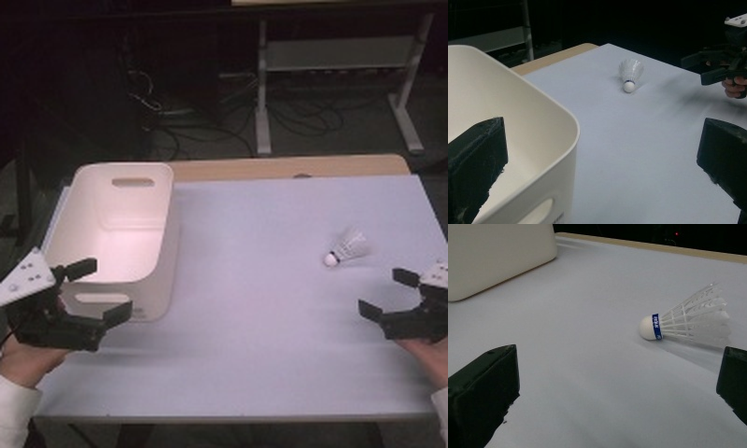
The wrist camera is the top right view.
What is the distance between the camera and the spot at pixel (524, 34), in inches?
75.3 inches.
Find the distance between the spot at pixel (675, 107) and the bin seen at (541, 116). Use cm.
33.6 centimetres.
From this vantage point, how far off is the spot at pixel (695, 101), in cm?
48.6 centimetres.
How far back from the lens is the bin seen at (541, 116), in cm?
21.6 centimetres.
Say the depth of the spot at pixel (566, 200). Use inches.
7.1 inches.
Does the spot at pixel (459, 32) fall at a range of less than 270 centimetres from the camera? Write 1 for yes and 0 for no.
1
